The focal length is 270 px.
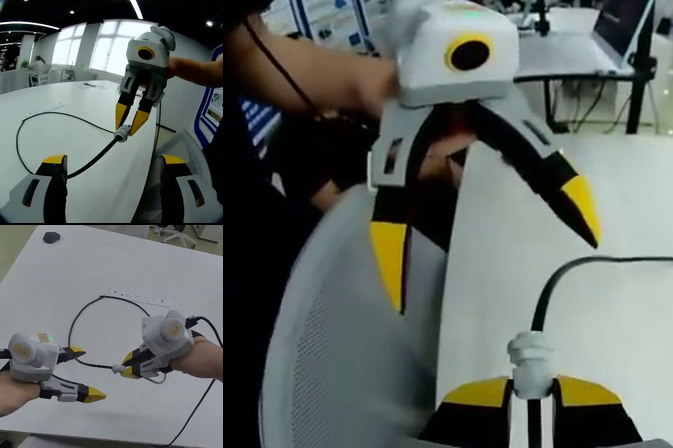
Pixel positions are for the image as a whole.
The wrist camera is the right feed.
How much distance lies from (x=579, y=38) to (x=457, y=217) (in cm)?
60.4

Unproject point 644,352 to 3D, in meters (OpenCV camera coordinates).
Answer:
(0.211, 0.144, 0.217)

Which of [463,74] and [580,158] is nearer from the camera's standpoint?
[463,74]

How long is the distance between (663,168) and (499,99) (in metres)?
0.41

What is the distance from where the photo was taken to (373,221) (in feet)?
0.48

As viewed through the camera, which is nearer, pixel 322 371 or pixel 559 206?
pixel 559 206

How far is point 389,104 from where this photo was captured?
0.17 m

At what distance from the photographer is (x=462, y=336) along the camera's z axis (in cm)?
30.3

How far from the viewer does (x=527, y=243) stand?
0.36 m

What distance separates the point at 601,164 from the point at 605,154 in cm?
3.6

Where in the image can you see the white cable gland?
(531, 360)

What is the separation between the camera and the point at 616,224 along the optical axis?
1.096 ft

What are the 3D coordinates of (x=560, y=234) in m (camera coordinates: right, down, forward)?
(0.154, 0.014, 0.352)

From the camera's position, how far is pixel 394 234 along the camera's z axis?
0.468 ft

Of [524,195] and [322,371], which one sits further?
[524,195]

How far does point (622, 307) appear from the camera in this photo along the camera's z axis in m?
0.26

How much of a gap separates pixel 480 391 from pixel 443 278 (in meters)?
0.30

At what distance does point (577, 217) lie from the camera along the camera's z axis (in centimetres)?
15.3
